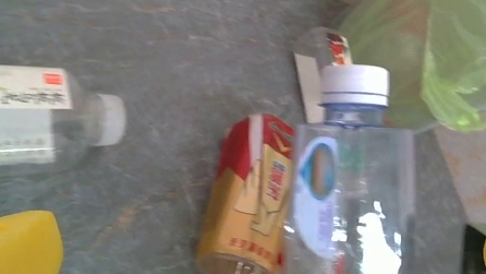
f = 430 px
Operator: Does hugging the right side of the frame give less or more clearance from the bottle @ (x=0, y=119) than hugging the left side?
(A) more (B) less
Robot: (A)
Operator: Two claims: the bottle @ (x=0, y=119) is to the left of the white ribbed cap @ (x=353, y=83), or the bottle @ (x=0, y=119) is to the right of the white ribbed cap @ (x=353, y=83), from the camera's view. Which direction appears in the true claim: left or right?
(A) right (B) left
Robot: (B)
